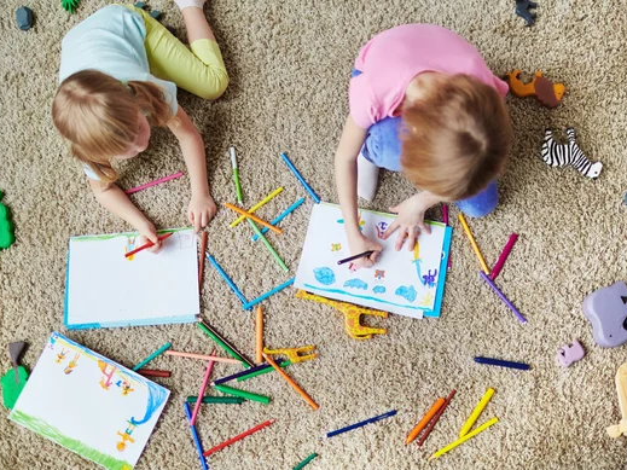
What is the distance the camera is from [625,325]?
3.16 ft

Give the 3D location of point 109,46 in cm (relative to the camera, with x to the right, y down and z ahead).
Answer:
(-34, -31, 92)

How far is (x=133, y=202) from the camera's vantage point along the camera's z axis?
105cm

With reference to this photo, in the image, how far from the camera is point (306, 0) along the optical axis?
3.55 feet

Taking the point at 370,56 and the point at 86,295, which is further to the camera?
the point at 86,295

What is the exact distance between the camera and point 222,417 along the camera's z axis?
3.23 ft

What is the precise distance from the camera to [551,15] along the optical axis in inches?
41.9

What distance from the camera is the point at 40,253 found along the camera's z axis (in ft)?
3.41

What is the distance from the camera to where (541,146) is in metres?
1.02

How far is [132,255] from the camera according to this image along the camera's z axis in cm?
102

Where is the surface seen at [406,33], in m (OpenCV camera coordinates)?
(0.14, -0.30, 0.82)

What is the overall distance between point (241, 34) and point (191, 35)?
0.31 feet

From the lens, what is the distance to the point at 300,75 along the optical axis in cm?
106

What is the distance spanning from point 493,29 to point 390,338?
2.01ft

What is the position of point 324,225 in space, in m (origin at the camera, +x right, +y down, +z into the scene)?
(0.02, -0.02, 1.02)

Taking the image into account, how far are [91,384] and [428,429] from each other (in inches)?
23.5

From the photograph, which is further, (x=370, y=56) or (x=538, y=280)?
(x=538, y=280)

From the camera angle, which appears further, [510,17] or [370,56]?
[510,17]

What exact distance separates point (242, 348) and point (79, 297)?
314 mm

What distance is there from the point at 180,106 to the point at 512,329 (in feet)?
2.37

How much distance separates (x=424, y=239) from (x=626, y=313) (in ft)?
1.18
